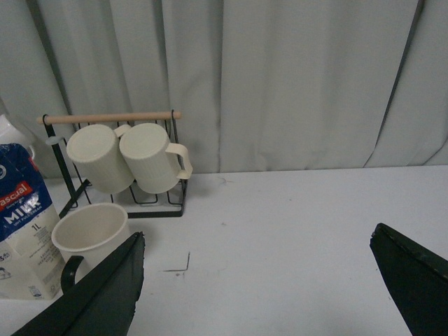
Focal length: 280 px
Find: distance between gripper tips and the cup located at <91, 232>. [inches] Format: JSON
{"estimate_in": 15.1}
